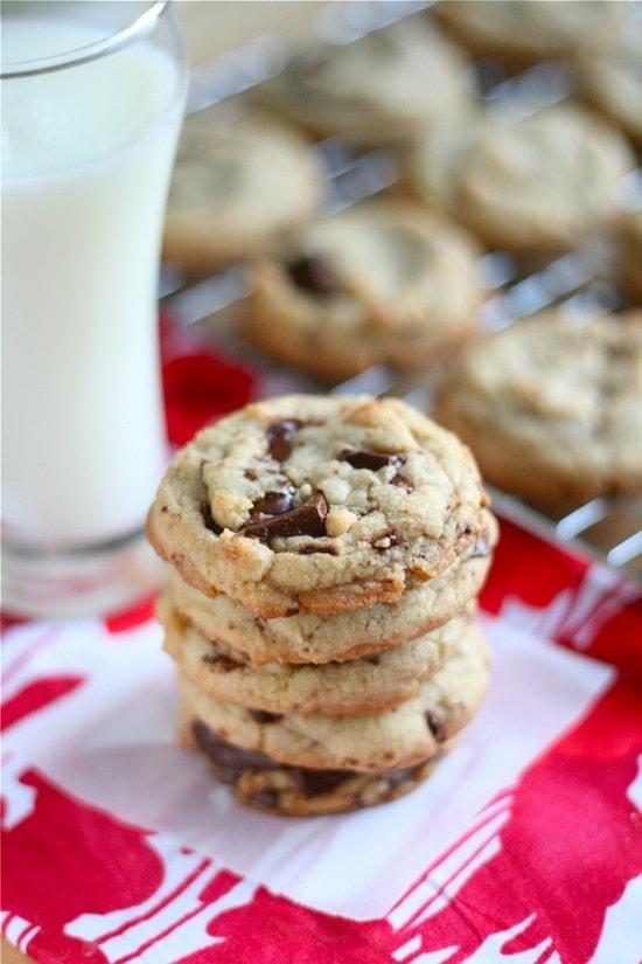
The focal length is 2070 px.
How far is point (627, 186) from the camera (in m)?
0.660
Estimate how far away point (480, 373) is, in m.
0.544
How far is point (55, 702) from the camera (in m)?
0.476
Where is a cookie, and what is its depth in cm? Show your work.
Position in the image: (318, 505)
Edge pixels: (147, 521), (481, 489)
Span in pixels = √((481 − 147)² + (521 − 489)²) = 336 px
True span ≈ 6.8 cm
Distance from the camera = focal length × true span / span in pixels = 2070 × 6.8 / 336 = 41.9 cm
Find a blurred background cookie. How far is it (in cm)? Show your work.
Position in the image: (367, 292)
Edge pixels: (243, 323), (476, 264)
Span in pixels = √((476 − 243)² + (323 − 264)²) = 240 px
True span ≈ 6.8 cm
Distance from the camera = focal length × true span / span in pixels = 2070 × 6.8 / 240 = 58.6 cm
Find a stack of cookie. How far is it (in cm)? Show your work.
Position in the image: (322, 598)
Edge pixels: (322, 399), (326, 812)
Span in pixels = √((326 − 322)² + (812 − 399)²) = 413 px
True span ≈ 8.5 cm
Distance from the camera = focal length × true span / span in pixels = 2070 × 8.5 / 413 = 42.6 cm
